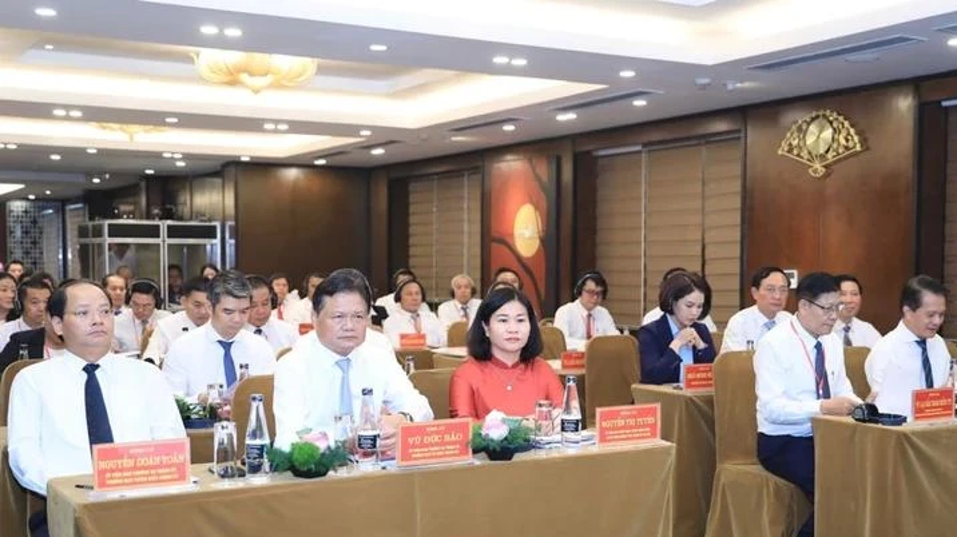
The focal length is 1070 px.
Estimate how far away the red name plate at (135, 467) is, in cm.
265.0
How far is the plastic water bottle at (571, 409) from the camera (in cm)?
341.6
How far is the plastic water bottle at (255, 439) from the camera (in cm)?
286.1
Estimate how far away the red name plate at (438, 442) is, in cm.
299.8
